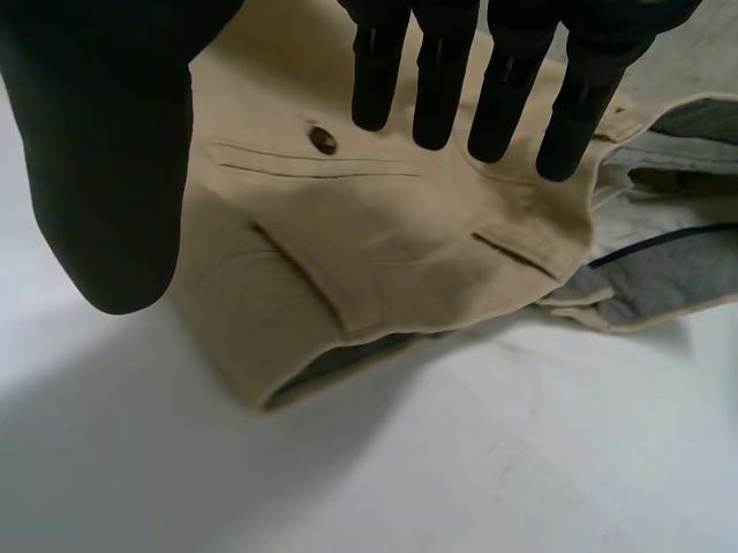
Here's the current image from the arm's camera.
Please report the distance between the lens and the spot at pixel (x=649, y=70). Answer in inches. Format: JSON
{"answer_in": 21.5}
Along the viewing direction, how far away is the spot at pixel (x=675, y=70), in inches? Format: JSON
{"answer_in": 21.0}
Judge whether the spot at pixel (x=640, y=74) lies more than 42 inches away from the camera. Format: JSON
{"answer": false}
